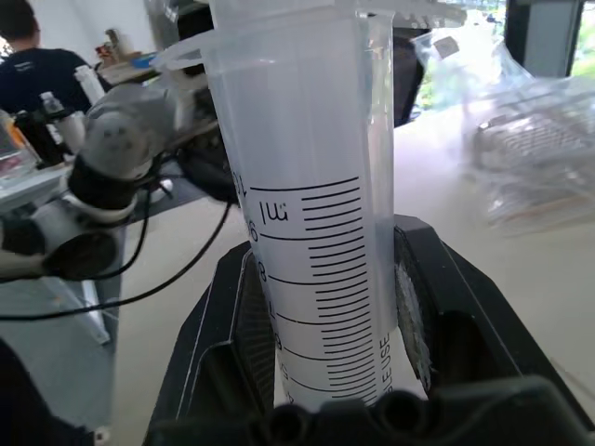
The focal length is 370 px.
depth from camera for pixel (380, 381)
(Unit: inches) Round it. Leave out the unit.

4

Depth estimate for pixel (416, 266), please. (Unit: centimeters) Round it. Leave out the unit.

7

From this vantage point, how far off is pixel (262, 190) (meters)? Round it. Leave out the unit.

0.07

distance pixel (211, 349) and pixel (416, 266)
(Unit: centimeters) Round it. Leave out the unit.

4

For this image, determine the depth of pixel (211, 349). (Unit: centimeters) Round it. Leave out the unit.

6

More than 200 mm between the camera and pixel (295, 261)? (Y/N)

N

